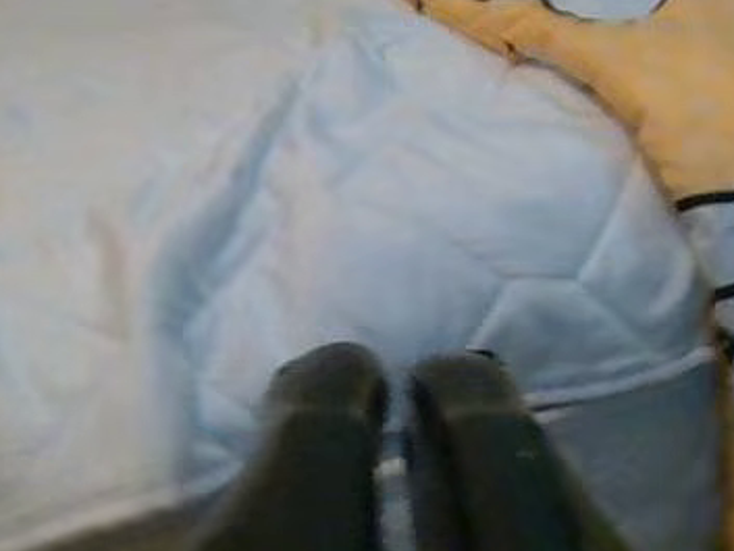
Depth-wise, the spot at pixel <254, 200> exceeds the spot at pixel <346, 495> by 37.2 centimeters.
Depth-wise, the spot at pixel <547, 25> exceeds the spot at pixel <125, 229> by 12.6 centimeters.
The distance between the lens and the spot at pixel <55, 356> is 36.3 centimeters.
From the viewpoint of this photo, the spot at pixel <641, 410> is 45.7 centimeters away.
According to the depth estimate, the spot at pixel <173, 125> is 53.4 centimeters from the camera.
